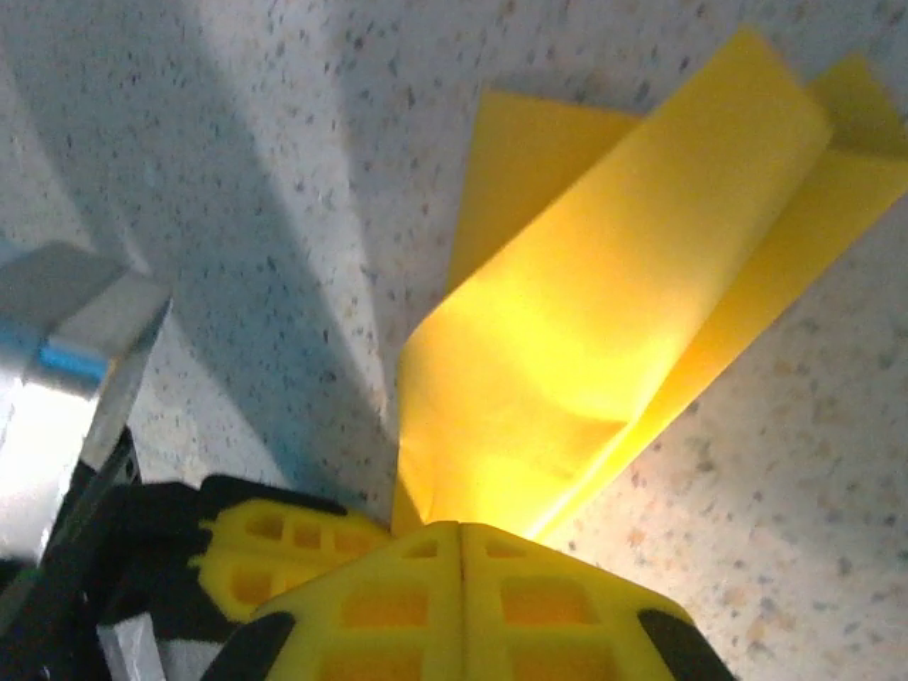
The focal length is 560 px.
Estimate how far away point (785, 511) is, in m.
0.097
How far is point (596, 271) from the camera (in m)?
0.090
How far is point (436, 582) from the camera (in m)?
0.070
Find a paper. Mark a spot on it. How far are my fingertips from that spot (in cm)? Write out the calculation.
Where the fingertips would meet: pixel (464, 552), depth ≈ 9.3 cm
Paper: pixel (629, 248), depth ≈ 8.6 cm
Forward = object depth - fingertip depth = 8.6 - 9.3 = -0.7 cm
Right of the fingertips ≈ 2.6 cm
Down from the fingertips ≈ -5.0 cm
Distance = sqrt(forward^2 + right^2 + down^2) = sqrt((-0.7)^2 + 2.6^2 + (-5.0)^2) = 5.7 cm
